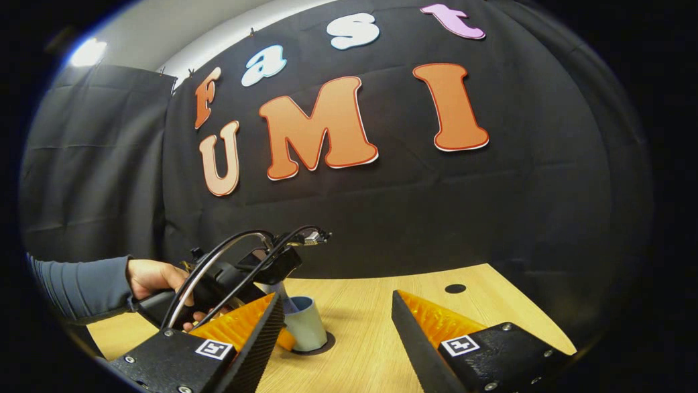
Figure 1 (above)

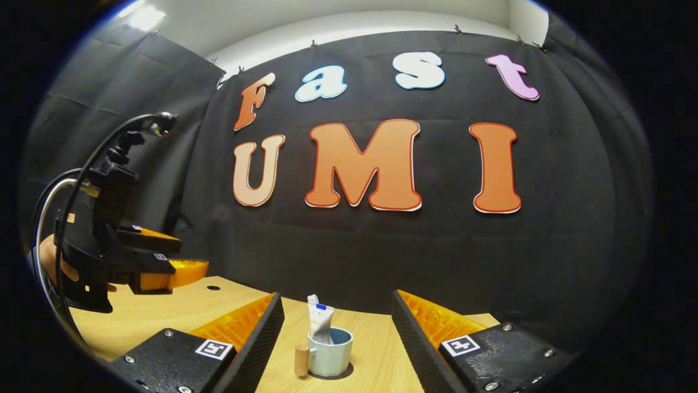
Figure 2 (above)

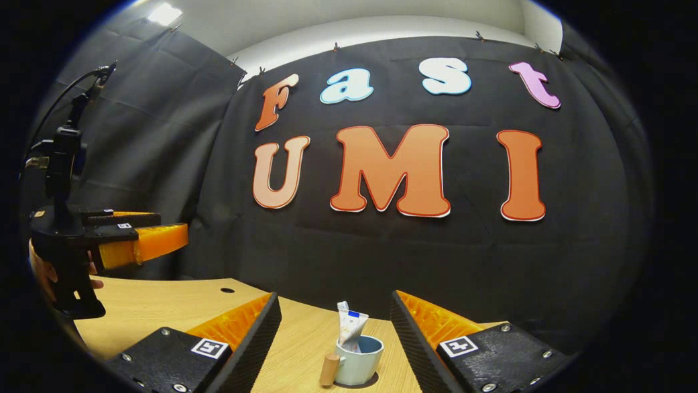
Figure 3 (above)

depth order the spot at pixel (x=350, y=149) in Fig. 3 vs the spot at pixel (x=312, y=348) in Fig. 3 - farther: the spot at pixel (x=350, y=149) in Fig. 3
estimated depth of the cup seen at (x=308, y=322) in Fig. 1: 25.7 cm
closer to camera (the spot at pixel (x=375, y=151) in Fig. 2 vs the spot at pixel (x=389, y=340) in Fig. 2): the spot at pixel (x=389, y=340) in Fig. 2
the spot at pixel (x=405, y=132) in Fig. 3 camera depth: 62.7 cm
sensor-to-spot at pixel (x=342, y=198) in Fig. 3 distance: 66.9 cm
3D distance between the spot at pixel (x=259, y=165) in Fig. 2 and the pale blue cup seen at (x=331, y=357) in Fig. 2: 79.4 cm
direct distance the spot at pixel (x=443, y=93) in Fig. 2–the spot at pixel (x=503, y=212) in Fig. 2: 45.9 cm
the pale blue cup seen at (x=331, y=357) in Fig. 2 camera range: 25.2 cm
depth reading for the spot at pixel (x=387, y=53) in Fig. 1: 52.5 cm
